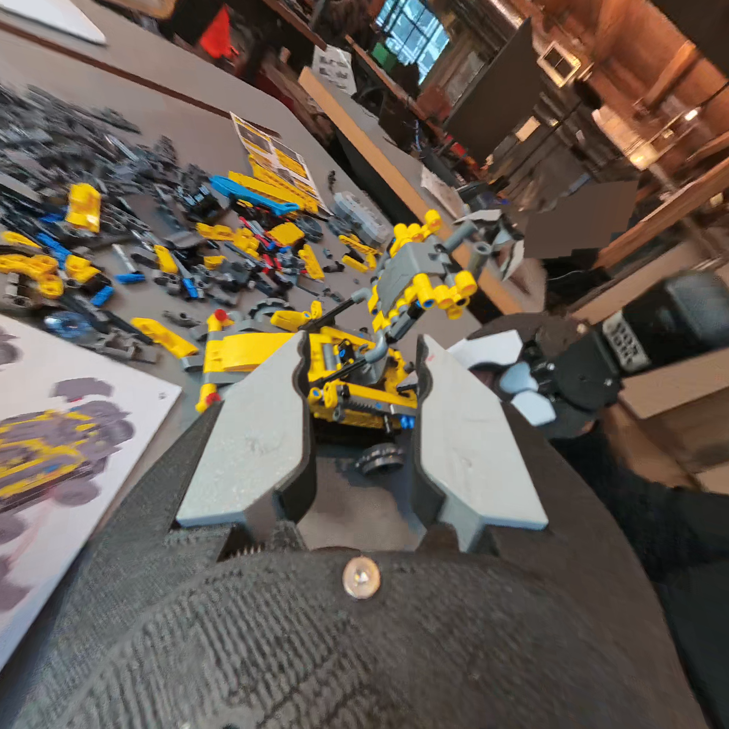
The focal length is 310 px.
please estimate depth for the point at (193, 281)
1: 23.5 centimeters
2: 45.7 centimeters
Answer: 1
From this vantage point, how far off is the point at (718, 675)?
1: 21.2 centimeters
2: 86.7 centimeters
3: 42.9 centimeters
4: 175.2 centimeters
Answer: 1
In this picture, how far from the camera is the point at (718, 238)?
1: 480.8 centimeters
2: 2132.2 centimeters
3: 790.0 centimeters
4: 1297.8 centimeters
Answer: 1
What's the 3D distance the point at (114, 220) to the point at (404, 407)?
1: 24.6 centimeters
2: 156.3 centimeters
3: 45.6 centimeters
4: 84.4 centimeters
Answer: 1
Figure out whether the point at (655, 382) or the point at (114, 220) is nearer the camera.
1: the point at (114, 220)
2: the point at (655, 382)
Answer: 1
